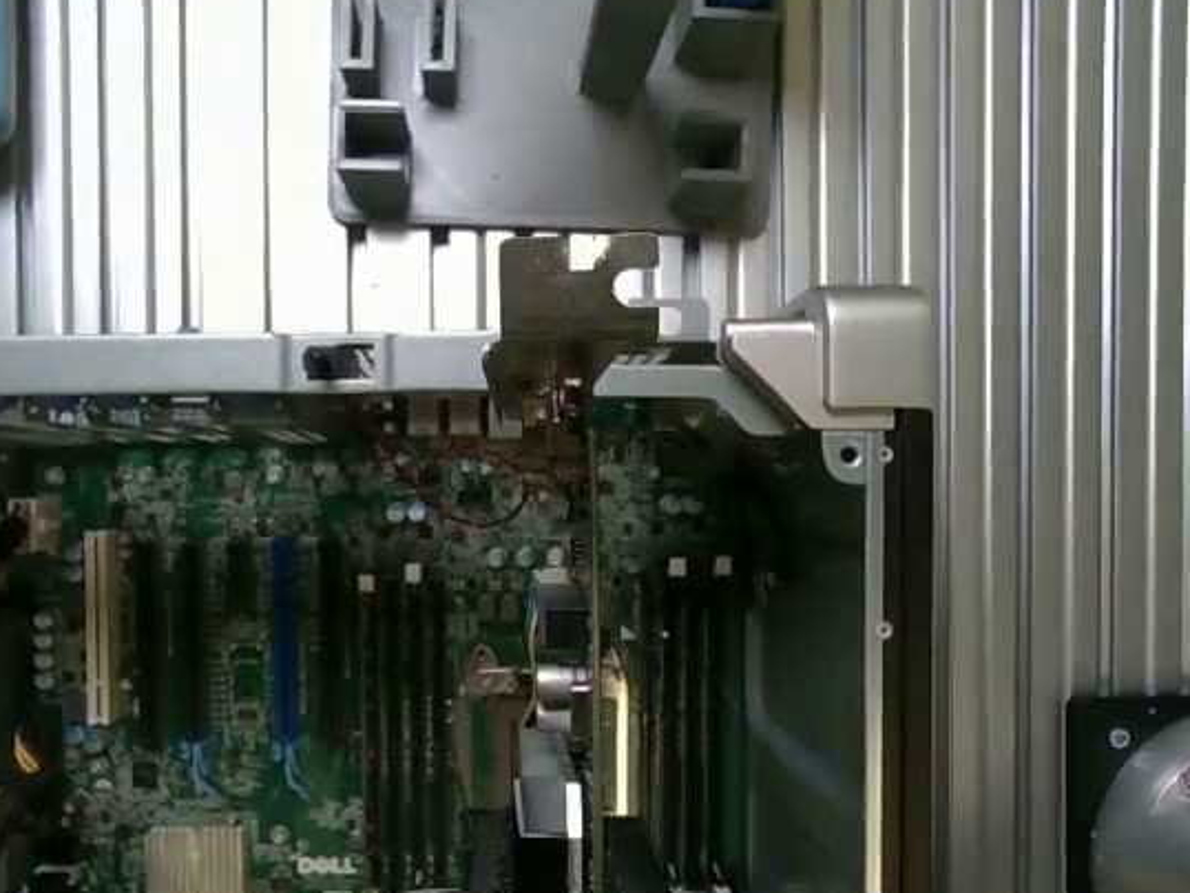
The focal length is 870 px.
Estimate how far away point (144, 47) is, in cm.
41.0
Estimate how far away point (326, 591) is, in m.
0.39
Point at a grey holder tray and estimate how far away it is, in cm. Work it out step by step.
Location: (503, 98)
Opposite edges: (333, 92), (773, 105)
Size in pixels = sqrt((773 - 333)^2 + (105 - 92)^2) = 440 px
Real size ≈ 20.7 cm
Depth = focal length * real size / size in pixels = 870 * 20.7 / 440 = 40.9 cm
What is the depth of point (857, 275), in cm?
41.5
